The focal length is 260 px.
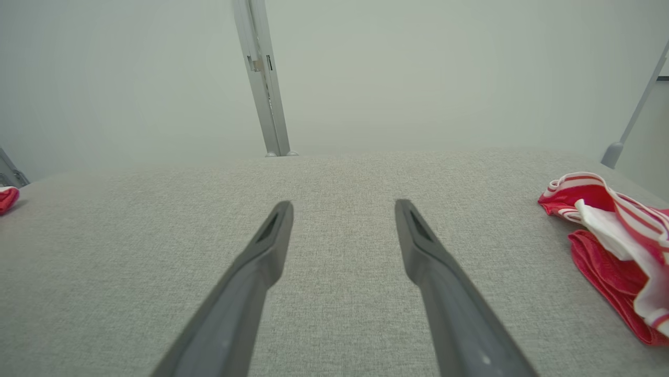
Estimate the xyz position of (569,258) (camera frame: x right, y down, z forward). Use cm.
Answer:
(21.2, 6.4, 22.5)

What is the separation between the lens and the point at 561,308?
0.19m

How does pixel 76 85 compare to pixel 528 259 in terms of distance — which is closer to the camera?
pixel 528 259

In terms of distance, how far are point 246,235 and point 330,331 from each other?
13.5cm

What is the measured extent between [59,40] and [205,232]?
0.82 meters

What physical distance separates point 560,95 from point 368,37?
517mm

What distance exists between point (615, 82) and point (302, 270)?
907mm

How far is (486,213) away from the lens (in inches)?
11.12

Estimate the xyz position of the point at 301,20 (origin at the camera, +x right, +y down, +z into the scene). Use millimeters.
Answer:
(-76, -385, 590)

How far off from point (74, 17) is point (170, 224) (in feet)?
2.39

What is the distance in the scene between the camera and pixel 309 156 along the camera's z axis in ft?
1.48

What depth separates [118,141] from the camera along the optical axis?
798 millimetres

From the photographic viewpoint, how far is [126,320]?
203 mm

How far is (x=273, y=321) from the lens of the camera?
0.20 metres

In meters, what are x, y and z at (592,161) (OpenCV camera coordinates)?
(0.411, -0.041, 0.396)

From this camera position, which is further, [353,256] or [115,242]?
[115,242]

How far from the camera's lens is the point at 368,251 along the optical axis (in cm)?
24.5

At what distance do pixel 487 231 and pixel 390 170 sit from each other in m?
0.16

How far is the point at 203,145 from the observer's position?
0.79 m

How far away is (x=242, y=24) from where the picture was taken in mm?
597

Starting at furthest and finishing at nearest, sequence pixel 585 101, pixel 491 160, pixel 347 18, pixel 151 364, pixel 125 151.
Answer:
pixel 125 151 → pixel 585 101 → pixel 347 18 → pixel 491 160 → pixel 151 364

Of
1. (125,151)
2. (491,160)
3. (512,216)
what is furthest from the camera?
(125,151)

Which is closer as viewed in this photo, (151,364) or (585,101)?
(151,364)
